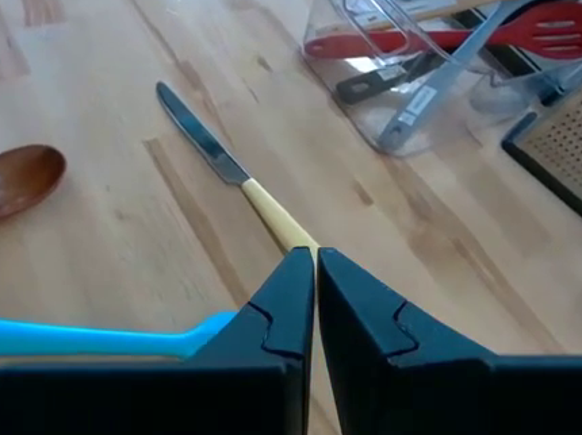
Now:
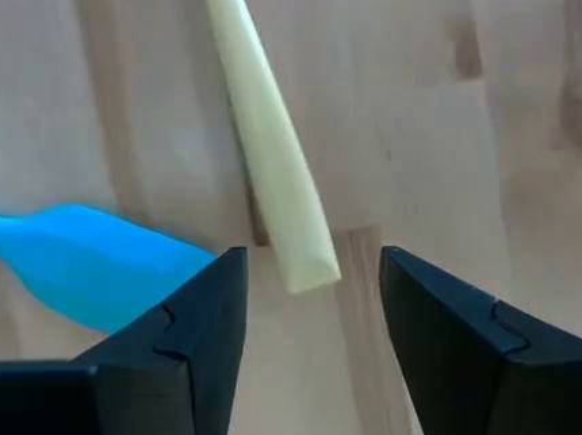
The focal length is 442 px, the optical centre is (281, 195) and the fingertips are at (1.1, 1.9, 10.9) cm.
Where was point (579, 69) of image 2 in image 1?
[408, 193]
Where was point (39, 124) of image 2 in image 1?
[184, 280]
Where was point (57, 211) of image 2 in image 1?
[210, 320]
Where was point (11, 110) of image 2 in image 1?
[166, 275]
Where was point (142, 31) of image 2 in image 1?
[225, 222]
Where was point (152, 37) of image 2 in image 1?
[230, 223]
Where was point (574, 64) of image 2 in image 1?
[405, 191]
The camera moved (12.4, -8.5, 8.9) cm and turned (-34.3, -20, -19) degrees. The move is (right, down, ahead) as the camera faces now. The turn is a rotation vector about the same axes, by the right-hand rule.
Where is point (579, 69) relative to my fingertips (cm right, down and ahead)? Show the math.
In image 1: (408, 193)
Lens distortion: small
With the camera's turn undone = (408, 193) rotated by (34.3, 20, 19) degrees = (699, -40)
Disparity in x = 699 - 579 = 120 px
Pixels from centre = 699 - 281 = 418 px
Depth = (focal length × move right - pixels from centre × move ahead) / disparity = (442 × 12.4 - 418 × 8.9) / 120 = (5480.8 - 3720.2) / 120 = 1760.6 / 120 = 14.7 cm
Right of the camera ≈ 10.1 cm
Down from the camera ≈ -4.3 cm
From the fingertips = (right, down, depth) - fingertips = (10.1, -4.3, 14.7) - (1.1, 1.9, 10.9) = (9.0, -6.2, 3.8) cm
Between the fingers? no
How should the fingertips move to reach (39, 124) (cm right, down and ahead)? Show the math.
In image 1: (184, 280)
Lens distortion: small
With the camera's turn undone = (184, 280) rotated by (34.3, 20, 19) degrees = (364, -6)
Disparity in x = 364 - 39 = 325 px
Pixels from centre = 364 - 281 = 83 px
Depth = (focal length × move right - pixels from centre × move ahead) / disparity = (442 × 12.4 - 83 × 8.9) / 325 = (5480.8 - 738.7) / 325 = 4742.1 / 325 = 14.6 cm
Right of the camera = (x - centre x) × depth / focal length = (39 - 281) × 14.6 / 442 = -8.0 cm
Down from the camera = (y - centre y) × depth / focal length = (124 - 195) × 14.6 / 442 = -2.3 cm
From the fingertips = (right, down, depth) - fingertips = (-8.0, -2.3, 14.6) - (1.1, 1.9, 10.9) = (-9.1, -4.2, 3.7) cm
Between the fingers? no
